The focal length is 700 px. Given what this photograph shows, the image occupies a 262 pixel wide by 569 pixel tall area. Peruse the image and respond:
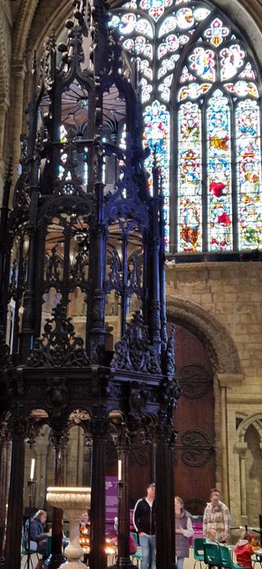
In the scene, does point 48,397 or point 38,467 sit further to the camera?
point 38,467

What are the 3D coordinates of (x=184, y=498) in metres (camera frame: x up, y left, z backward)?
(-5.37, -1.34, -17.51)

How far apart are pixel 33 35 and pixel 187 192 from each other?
6.29 meters

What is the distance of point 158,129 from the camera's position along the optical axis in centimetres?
2025

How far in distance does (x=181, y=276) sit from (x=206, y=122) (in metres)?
5.02

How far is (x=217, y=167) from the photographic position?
19.7 m

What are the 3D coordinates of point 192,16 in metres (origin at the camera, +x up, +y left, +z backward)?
(8.17, -1.87, -21.50)

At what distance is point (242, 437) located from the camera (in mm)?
16948

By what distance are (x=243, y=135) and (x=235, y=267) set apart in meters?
4.32

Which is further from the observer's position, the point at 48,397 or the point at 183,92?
the point at 183,92

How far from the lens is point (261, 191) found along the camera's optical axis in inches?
758

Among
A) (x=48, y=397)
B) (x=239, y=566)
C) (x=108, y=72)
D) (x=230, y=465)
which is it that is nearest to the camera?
(x=48, y=397)

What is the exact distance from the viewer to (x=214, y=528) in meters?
10.7

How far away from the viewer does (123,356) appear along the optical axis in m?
6.77

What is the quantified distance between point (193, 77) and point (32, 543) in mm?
14559

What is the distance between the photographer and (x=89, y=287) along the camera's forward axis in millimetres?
6906

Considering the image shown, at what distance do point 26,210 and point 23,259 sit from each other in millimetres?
532

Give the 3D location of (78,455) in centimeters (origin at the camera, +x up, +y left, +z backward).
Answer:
(-431, 132, -1748)

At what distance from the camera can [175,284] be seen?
18008mm

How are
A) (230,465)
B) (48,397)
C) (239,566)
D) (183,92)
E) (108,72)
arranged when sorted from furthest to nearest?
1. (183,92)
2. (230,465)
3. (239,566)
4. (108,72)
5. (48,397)

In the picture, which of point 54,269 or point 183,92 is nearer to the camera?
point 54,269

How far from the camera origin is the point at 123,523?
854 cm

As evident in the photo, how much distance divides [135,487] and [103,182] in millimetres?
12622
